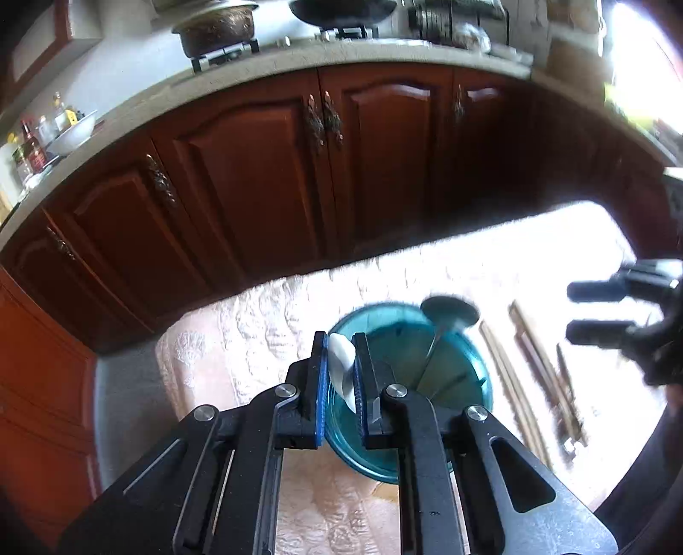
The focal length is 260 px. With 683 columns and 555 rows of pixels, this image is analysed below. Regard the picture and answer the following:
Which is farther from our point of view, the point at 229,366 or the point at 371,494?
the point at 229,366

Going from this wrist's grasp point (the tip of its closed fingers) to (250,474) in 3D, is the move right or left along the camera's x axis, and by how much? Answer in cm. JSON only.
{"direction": "left", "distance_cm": 2.0}

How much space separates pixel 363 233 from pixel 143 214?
0.686 meters

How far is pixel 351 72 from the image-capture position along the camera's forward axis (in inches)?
18.58

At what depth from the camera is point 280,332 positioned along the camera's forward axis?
0.896ft

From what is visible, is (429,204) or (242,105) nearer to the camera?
(242,105)

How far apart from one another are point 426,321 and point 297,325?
14.5cm

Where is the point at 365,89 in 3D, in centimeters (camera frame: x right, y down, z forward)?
(6.7, -45.9, 51.6)

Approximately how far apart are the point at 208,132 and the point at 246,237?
12.99 inches

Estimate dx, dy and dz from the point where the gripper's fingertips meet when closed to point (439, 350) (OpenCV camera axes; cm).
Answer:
(7.6, 1.8, 5.2)

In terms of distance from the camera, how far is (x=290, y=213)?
28.53 inches

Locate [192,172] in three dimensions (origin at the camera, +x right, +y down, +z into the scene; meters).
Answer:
(-0.345, -0.254, 0.520)

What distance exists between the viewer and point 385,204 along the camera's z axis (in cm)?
82.7

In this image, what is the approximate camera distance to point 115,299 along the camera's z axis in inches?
25.90

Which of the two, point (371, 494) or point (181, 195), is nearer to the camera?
point (371, 494)

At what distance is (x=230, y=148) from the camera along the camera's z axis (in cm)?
52.0

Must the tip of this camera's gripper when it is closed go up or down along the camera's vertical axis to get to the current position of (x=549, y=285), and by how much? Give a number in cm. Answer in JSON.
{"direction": "up", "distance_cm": 2.5}

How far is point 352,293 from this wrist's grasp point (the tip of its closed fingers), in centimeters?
16.1

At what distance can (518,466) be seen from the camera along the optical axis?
44 millimetres

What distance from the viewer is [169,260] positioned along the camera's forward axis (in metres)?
0.665

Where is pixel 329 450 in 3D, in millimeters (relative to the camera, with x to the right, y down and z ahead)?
(-9, 173, 226)

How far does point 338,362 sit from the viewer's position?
10.7 cm

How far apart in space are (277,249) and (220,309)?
538mm

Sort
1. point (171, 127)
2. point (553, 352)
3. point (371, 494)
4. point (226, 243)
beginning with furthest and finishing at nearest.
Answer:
1. point (226, 243)
2. point (171, 127)
3. point (553, 352)
4. point (371, 494)

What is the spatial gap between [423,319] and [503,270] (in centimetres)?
21.4

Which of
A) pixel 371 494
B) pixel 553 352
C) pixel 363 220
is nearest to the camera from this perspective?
pixel 371 494

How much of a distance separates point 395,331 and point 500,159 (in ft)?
3.357
